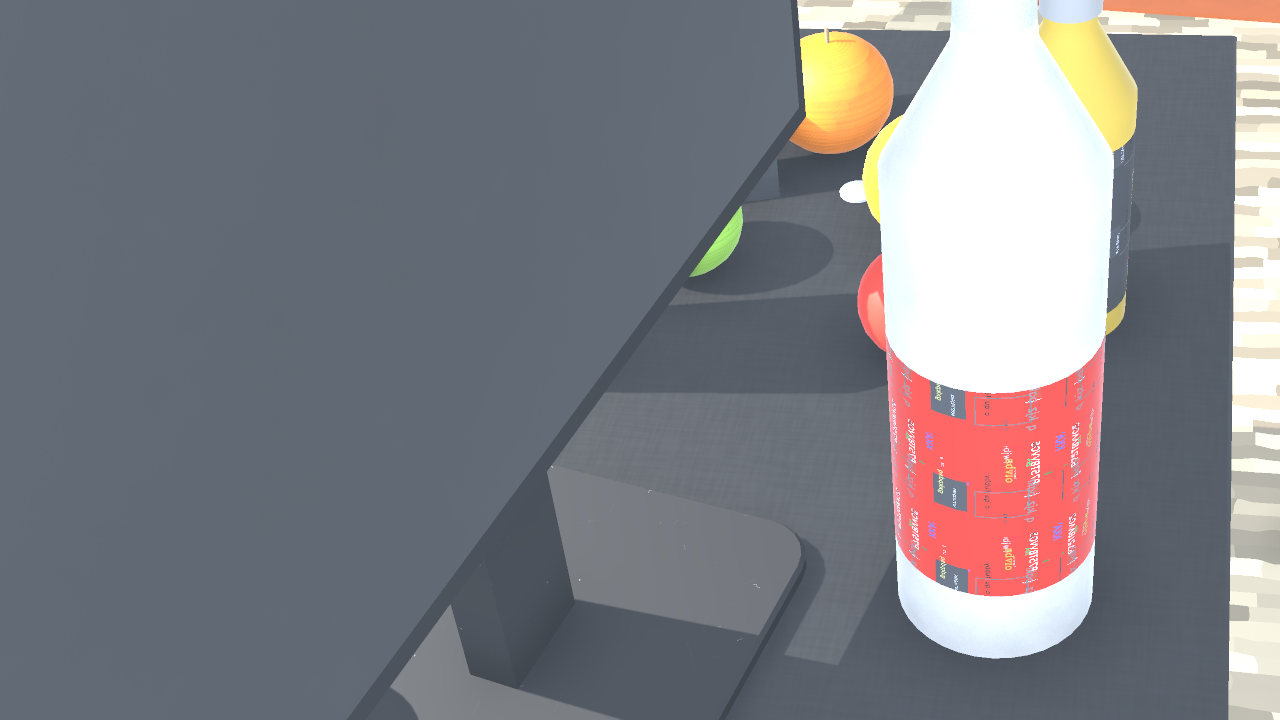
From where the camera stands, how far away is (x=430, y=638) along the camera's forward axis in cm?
83.3

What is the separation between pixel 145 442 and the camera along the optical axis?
52.7 centimetres

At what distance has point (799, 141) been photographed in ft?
3.607

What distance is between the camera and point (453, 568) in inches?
27.85

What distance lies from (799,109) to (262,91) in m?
0.450

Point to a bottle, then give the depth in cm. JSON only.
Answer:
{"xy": [995, 337], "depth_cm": 68.0}

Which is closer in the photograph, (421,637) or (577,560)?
(421,637)

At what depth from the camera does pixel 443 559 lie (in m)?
0.699

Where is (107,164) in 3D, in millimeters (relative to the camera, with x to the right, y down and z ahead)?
(-145, -53, 490)

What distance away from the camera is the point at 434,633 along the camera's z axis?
32.88 inches

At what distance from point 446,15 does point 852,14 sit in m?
2.133

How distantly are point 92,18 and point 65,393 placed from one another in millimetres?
102

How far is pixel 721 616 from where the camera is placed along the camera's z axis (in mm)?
821

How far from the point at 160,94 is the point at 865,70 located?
0.641m

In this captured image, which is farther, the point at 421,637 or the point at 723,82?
the point at 723,82

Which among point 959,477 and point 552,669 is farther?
point 552,669

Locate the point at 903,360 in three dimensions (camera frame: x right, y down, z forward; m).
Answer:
(0.105, 0.000, 0.718)

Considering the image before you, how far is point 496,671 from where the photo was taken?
801mm
